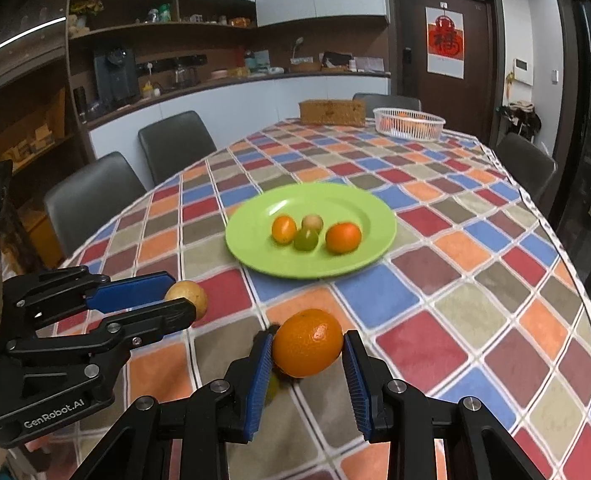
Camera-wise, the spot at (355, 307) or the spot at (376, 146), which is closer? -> spot at (355, 307)
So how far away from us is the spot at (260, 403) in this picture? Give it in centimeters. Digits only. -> 7.4
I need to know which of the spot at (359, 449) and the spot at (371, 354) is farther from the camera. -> spot at (371, 354)
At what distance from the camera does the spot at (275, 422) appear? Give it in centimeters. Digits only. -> 15.3
